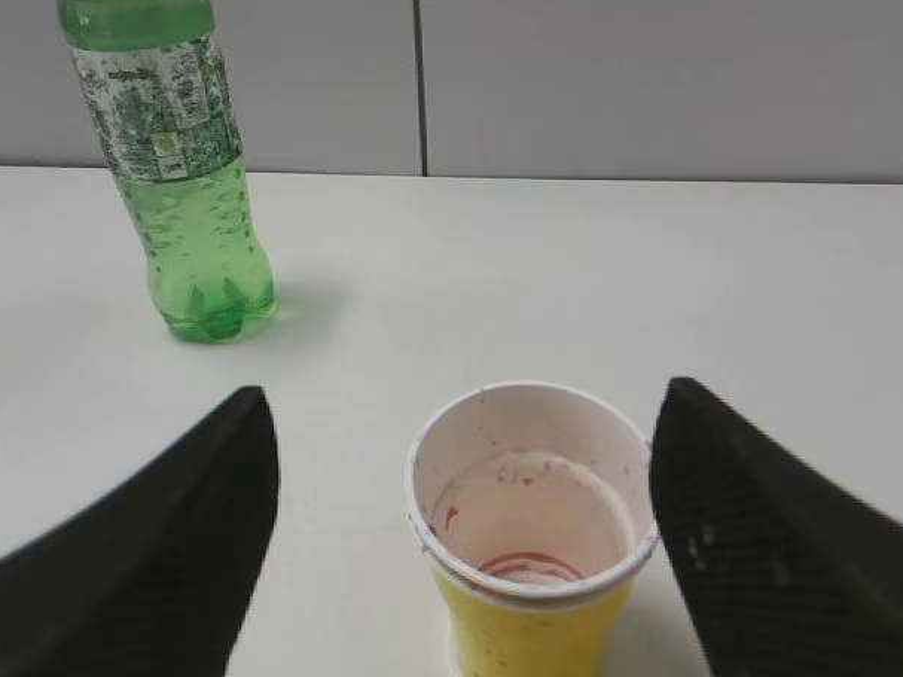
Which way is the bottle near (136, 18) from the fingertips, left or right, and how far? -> 4.7 inches left
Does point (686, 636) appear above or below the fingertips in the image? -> below
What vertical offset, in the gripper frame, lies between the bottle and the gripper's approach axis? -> 2.1 inches up
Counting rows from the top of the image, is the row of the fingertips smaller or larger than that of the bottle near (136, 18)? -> larger
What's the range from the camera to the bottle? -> 10.9 inches
